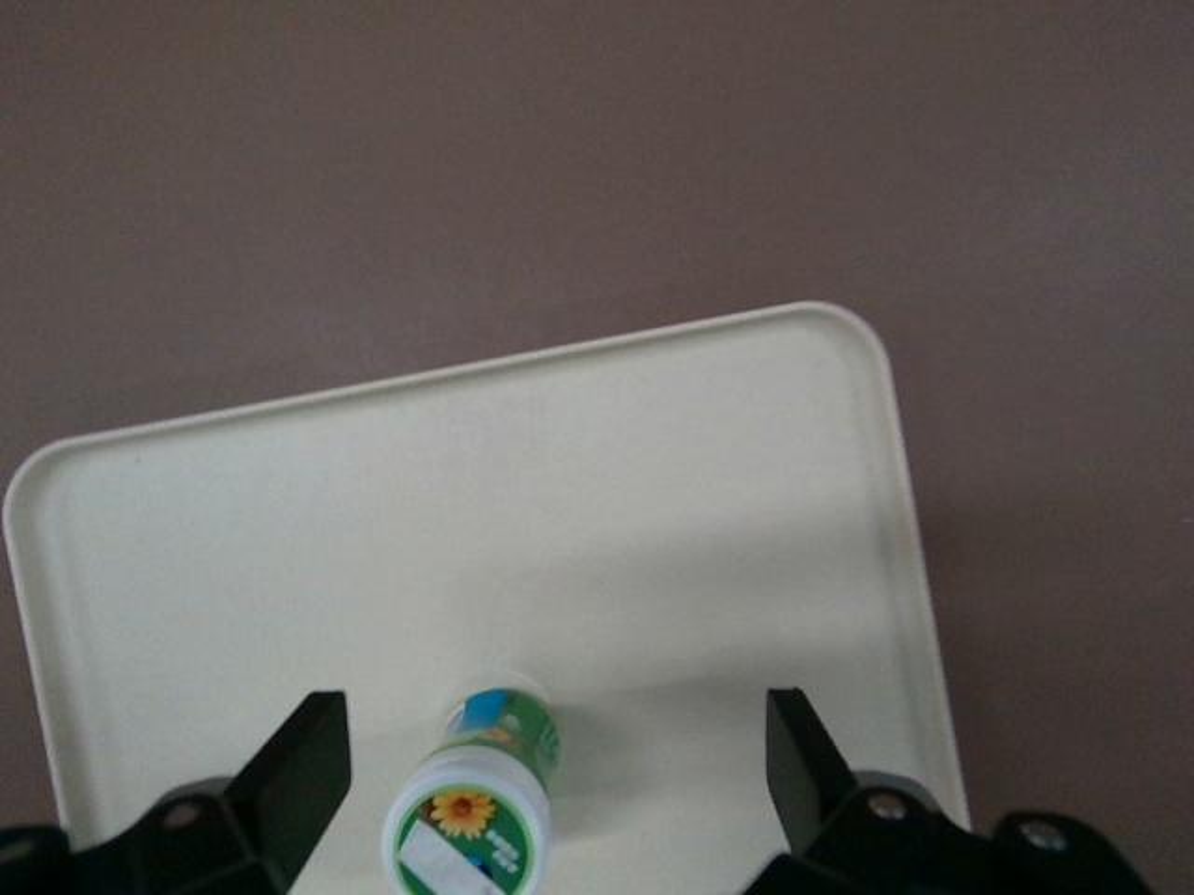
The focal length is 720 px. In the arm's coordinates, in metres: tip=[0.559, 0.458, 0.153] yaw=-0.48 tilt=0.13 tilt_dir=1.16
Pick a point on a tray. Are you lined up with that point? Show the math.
Tray: at (711, 487)
Where the gripper would land: (590, 571)
Offset right in the picture ≈ 0.055 m
Offset up in the picture ≈ 0.035 m
Picture right, in the arm's axes = (cos(yaw), sin(yaw)) = (cos(-0.48), sin(-0.48)) = (0.887, -0.462)
Picture up, in the arm's axes = (-sin(yaw), cos(yaw)) = (0.462, 0.887)
Move = offset right * picture right + offset up * picture up = 0.055 * (0.887, -0.462) + 0.035 * (0.462, 0.887) = (0.065, 0.006) m
New position = tip + move = (0.559, 0.458) + (0.065, 0.006) = (0.624, 0.464) m
Distance to move = sqrt(0.065^2 + 0.006^2) = 0.065 m
Lined up (within 0.02 m)? 0.065 >= 0.02, so no
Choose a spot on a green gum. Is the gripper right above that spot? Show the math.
Green gum: at (474, 806)
Where the gripper would land: (590, 571)
Offset right in the picture ≈ -0.036 m
Offset up in the picture ≈ -0.065 m
Picture right, in the arm's axes = (cos(yaw), sin(yaw)) = (cos(-0.48), sin(-0.48)) = (0.887, -0.462)
Picture up, in the arm's axes = (-sin(yaw), cos(yaw)) = (0.462, 0.887)
Move = offset right * picture right + offset up * picture up = -0.036 * (0.887, -0.462) + (-0.065) * (0.462, 0.887) = (-0.062, -0.041) m
New position = tip + move = (0.559, 0.458) + (-0.062, -0.041) = (0.497, 0.417) m
Distance to move = sqrt((-0.062)^2 + (-0.041)^2) = 0.074 m
Lined up (within 0.02 m)? 0.074 >= 0.02, so no
